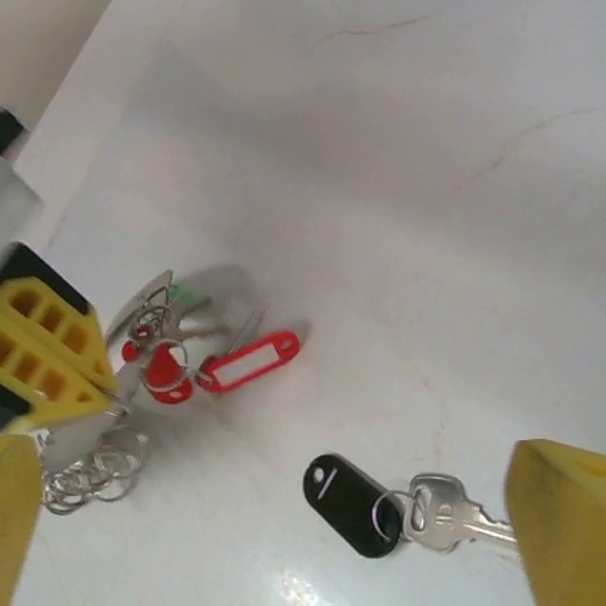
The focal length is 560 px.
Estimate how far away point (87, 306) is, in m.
0.217
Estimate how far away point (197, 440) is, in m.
0.282
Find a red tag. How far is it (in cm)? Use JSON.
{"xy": [222, 373], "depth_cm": 26.6}
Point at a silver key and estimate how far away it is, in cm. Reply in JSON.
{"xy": [455, 519], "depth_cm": 19.1}
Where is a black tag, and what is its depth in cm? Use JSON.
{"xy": [340, 492], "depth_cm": 21.9}
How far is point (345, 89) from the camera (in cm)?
31.9
